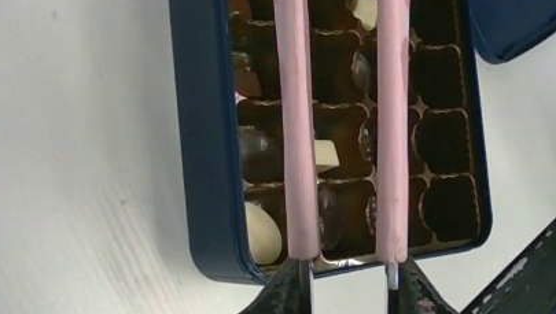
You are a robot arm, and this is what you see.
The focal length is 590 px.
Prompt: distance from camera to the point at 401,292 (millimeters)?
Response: It's about 114 millimeters away.

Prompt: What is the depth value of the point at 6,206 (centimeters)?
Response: 28.3 centimeters or so.

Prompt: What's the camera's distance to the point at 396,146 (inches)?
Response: The camera is 4.6 inches from the point at 396,146.

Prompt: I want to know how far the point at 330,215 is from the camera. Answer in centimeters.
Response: Its depth is about 33.1 centimeters.

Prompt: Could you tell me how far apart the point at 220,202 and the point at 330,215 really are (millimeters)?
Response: Looks like 71 millimeters.

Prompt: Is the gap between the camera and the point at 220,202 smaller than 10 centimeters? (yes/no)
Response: No

